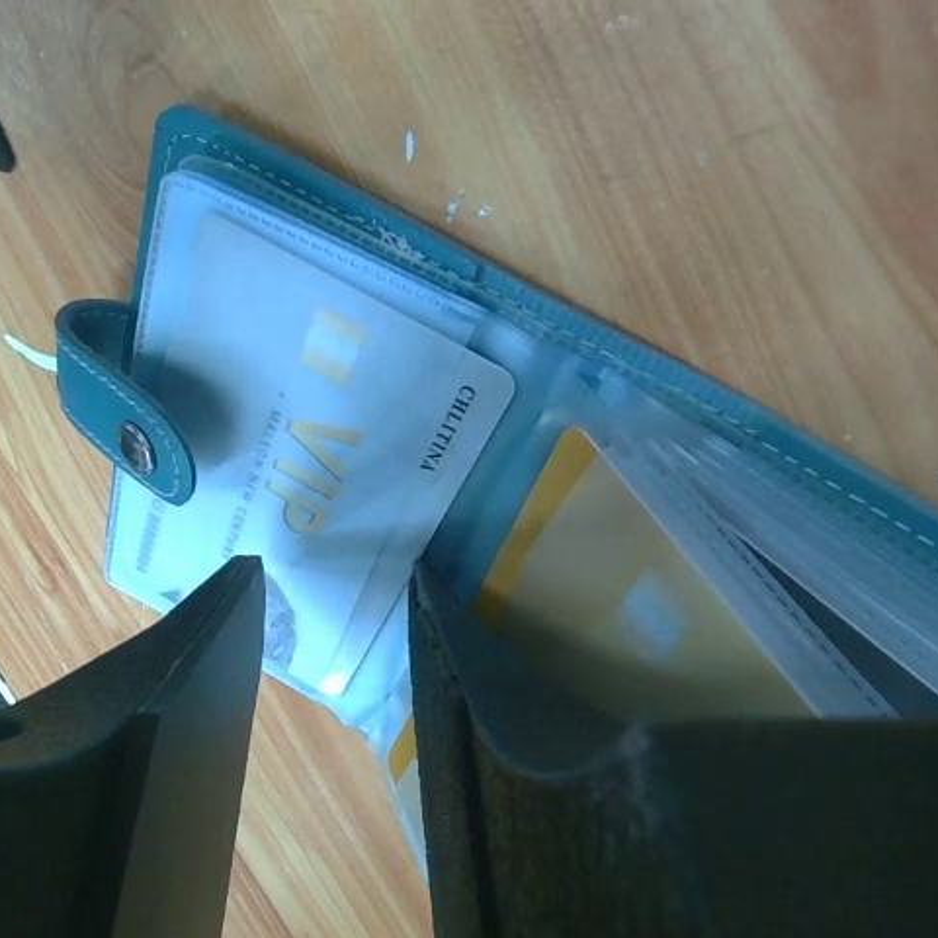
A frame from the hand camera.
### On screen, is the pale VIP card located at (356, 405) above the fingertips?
yes

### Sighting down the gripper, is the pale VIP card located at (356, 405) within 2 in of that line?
yes

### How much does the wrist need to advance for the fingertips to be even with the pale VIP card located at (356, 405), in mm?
11 mm

